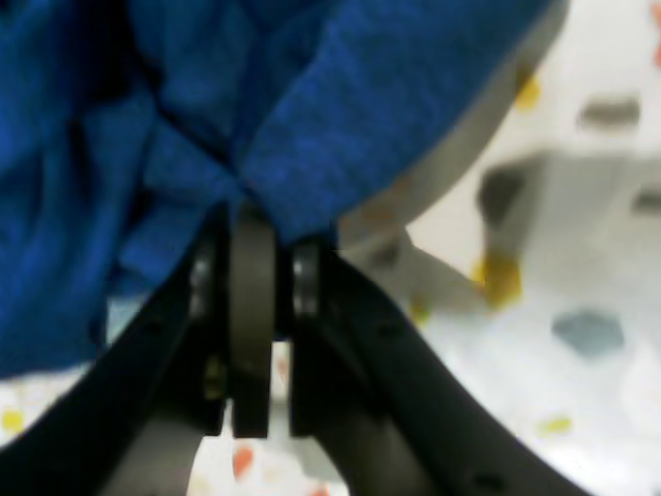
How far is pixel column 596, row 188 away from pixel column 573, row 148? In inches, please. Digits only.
0.4

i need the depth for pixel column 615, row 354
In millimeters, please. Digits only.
125

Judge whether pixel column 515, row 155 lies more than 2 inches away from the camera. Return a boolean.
True

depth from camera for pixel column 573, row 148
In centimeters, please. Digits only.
11.4

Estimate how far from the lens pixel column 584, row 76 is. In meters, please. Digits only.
0.110

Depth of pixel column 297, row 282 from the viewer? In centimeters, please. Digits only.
9.6

